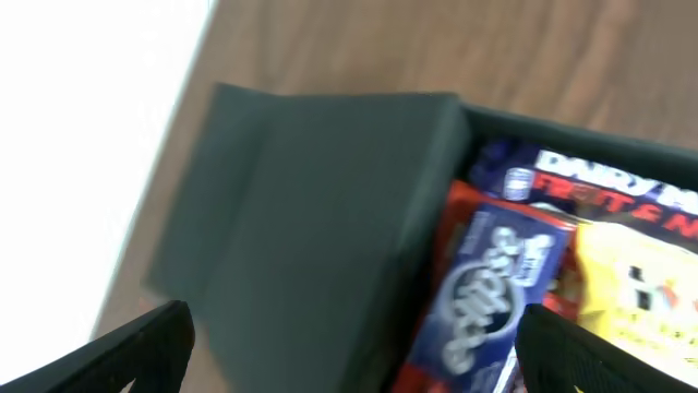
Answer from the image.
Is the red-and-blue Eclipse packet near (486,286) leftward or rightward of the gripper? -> Right.
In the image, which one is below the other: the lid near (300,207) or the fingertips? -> The fingertips.
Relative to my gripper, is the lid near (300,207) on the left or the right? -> Left.
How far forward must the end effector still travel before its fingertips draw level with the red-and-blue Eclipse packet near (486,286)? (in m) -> Around 0.044 m.
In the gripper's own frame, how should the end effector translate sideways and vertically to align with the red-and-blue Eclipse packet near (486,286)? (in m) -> Right: 0.057 m, down: 0.025 m.
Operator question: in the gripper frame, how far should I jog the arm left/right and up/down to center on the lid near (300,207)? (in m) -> Left: 0.032 m, down: 0.033 m.
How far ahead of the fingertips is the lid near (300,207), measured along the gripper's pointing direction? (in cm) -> Around 12.8 cm.
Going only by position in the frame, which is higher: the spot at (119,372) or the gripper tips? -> The gripper tips.
